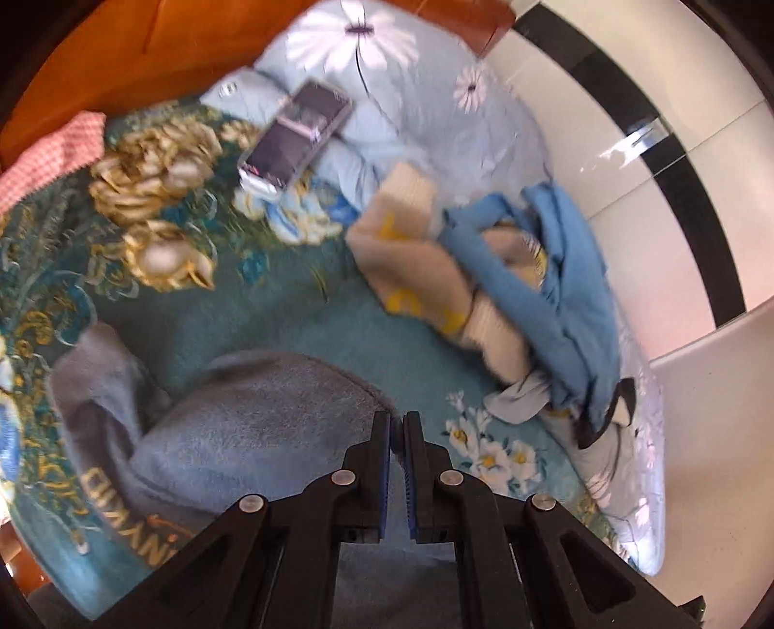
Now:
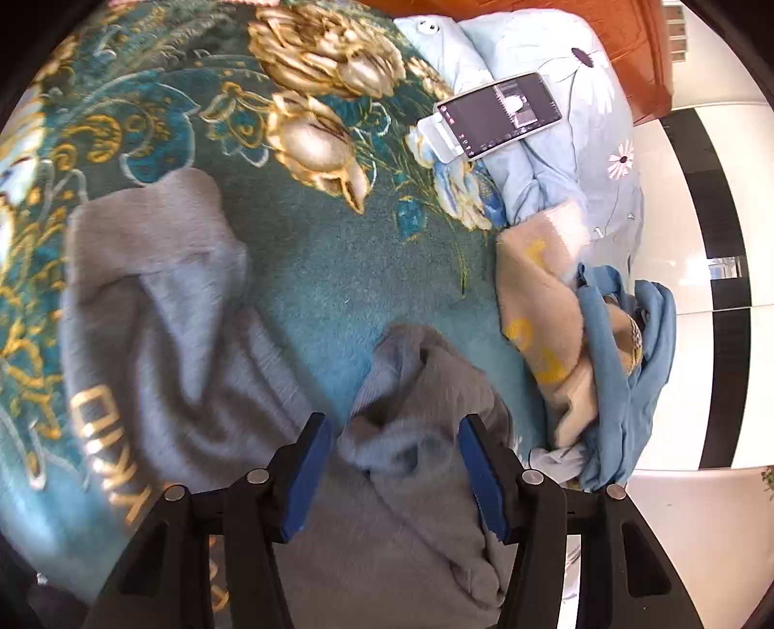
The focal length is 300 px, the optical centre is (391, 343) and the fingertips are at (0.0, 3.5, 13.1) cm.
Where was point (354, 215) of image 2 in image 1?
[207, 291]
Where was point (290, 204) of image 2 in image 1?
[162, 310]
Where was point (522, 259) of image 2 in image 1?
[371, 242]
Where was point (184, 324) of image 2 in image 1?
[122, 414]
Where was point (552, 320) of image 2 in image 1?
[425, 277]
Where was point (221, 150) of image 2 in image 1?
[108, 298]
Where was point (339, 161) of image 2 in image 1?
[184, 258]
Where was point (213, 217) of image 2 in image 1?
[114, 349]
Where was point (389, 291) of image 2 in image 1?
[253, 332]
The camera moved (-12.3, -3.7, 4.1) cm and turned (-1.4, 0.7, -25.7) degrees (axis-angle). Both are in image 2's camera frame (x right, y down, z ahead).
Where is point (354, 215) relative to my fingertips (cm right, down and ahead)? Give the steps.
Same point in image 1: (207, 291)
Lens distortion: too large to triangulate
Depth ≈ 22.2 cm
Right of the camera ≈ -2.9 cm
Down from the camera ≈ -10.2 cm
Offset = (right, down, depth) - fingertips = (-2.9, -10.2, 22.2) - (0.0, 3.5, 13.1) = (-2.9, -13.7, 9.1) cm
Between the fingers? no
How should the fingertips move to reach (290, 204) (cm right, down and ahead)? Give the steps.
Same point in image 1: (162, 310)
Lens distortion: too large to triangulate
Depth ≈ 18.7 cm
Right of the camera ≈ -7.2 cm
Down from the camera ≈ -9.8 cm
Offset = (right, down, depth) - fingertips = (-7.2, -9.8, 18.7) - (0.0, 3.5, 13.1) = (-7.2, -13.3, 5.6) cm
Between the fingers? no
